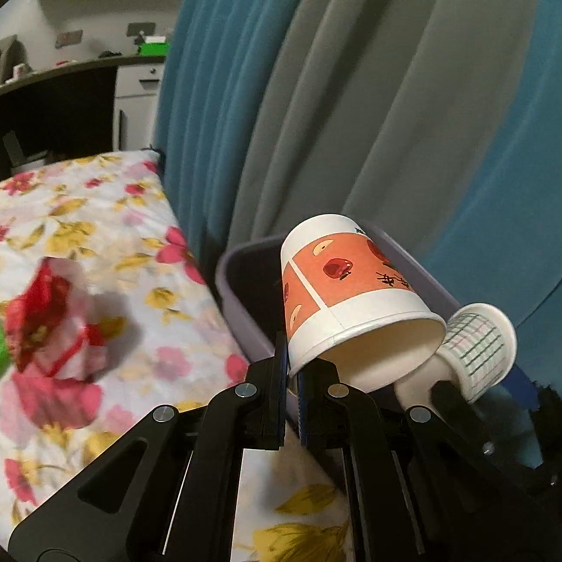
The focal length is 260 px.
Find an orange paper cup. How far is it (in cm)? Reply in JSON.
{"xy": [353, 313], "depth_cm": 8.3}
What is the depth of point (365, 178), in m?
0.29
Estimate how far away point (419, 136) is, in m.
0.23
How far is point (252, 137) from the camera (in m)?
0.36
